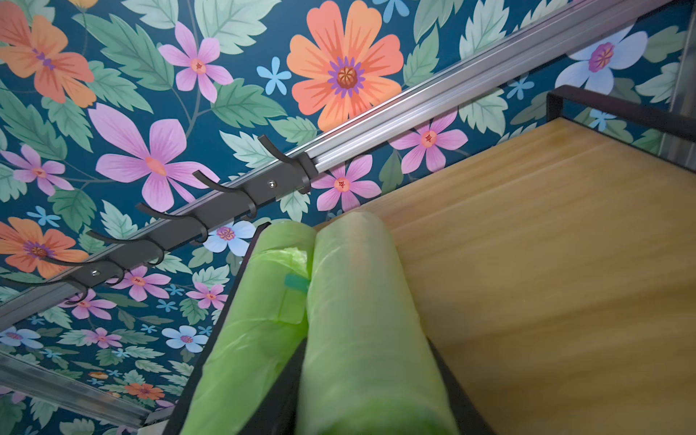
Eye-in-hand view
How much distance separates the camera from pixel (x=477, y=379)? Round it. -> Around 10 centimeters
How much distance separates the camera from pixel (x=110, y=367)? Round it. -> Around 54 centimeters
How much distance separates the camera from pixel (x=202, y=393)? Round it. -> Around 10 centimeters
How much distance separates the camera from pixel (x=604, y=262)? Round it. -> Around 11 centimeters
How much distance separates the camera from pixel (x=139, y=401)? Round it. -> Around 63 centimeters
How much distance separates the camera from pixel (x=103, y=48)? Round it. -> Around 23 centimeters
